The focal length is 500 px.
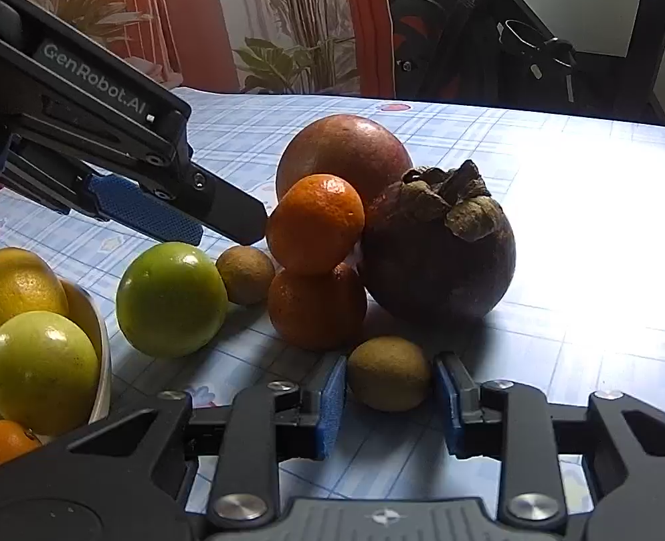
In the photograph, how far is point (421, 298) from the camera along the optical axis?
169 mm

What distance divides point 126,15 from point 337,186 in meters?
0.834

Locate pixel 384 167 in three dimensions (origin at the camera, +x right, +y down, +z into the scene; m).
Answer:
(0.022, -0.045, 0.215)

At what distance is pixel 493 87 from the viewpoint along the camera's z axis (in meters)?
1.016

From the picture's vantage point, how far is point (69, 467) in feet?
0.206

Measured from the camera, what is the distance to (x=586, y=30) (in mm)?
998

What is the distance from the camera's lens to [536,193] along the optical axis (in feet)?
0.833

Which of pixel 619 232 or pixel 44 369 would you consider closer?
pixel 44 369

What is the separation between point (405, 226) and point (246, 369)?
8.5 cm

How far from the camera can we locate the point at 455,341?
0.184 meters

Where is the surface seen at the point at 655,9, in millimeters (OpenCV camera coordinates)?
(516, -422, 605)

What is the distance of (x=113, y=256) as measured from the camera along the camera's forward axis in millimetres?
286

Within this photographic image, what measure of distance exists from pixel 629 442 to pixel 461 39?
110.2 cm

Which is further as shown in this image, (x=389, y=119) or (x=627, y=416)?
(x=389, y=119)

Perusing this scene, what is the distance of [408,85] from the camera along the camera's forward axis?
118.2 cm

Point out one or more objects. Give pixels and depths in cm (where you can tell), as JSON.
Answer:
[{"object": "dark mangosteen", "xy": [437, 261], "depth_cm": 16.2}, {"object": "exercise bike", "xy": [524, 20]}, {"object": "green fruit", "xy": [170, 299], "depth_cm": 18.4}, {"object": "small brown fruit", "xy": [390, 388], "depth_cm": 15.3}, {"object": "yellow-green fruit", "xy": [42, 375], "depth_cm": 15.2}, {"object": "red apple", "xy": [343, 154], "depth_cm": 21.2}]

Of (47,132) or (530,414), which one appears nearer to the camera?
(530,414)

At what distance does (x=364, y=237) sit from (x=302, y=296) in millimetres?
30
